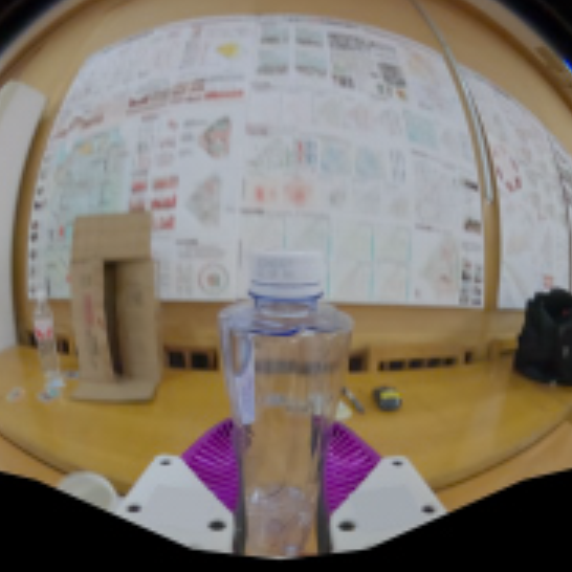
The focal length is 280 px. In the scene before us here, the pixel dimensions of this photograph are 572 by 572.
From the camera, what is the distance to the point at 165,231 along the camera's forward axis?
705mm

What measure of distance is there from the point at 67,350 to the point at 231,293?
0.65 metres

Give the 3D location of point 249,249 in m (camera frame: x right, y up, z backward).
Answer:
(-0.095, 0.097, -0.722)

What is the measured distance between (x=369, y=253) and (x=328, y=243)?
0.394ft

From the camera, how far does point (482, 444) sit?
1.086 feet

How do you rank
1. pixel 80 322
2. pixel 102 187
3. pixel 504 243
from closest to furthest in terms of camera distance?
pixel 80 322
pixel 102 187
pixel 504 243

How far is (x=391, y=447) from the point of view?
1.230ft

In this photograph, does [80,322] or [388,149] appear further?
[388,149]

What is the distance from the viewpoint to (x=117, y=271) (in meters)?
0.56

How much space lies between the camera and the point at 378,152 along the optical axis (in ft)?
2.39

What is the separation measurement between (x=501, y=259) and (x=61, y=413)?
1.36 meters

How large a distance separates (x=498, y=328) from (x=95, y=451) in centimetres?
123.1

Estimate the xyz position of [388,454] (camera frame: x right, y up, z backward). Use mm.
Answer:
(167, -265, -359)

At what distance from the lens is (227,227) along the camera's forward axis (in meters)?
0.71

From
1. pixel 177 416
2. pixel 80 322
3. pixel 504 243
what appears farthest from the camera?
pixel 504 243

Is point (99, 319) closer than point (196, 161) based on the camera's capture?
Yes

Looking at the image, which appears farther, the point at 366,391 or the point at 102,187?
the point at 102,187

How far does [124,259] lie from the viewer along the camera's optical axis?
1.767ft

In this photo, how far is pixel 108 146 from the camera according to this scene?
0.68 metres

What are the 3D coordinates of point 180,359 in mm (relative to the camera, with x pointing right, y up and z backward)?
(-314, -215, -756)

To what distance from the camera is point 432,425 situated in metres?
0.43

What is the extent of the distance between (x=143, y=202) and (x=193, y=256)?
0.23 m

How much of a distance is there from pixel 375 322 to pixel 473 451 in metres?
0.48
